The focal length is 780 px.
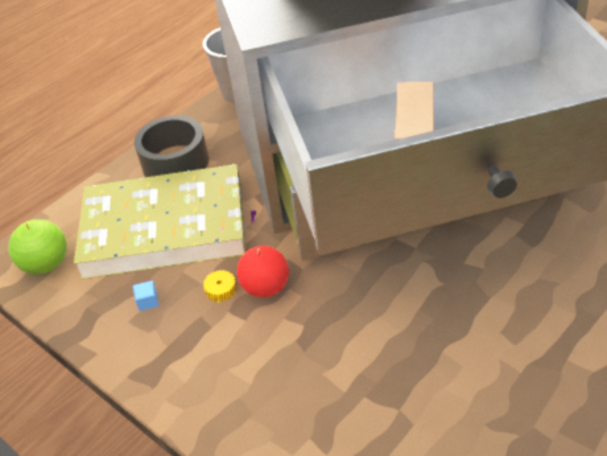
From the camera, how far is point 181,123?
3.607 feet

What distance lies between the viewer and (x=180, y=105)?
2358mm

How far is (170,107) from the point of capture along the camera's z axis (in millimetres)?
2353

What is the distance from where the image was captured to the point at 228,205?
989 mm

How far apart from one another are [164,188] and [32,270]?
0.639ft

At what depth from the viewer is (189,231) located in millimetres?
962

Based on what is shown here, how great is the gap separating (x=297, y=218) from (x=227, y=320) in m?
0.143

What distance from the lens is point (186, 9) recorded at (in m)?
2.760

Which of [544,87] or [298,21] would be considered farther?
[544,87]

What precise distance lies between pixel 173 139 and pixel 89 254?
0.806 feet

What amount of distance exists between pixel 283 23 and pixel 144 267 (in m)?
0.349

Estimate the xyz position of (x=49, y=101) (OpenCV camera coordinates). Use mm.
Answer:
(-799, -398, 2440)

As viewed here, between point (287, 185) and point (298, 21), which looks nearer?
point (298, 21)

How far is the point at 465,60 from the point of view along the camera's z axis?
3.031ft

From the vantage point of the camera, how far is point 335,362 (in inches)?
33.15

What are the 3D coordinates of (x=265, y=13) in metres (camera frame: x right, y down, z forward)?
(-0.041, -0.233, 0.841)
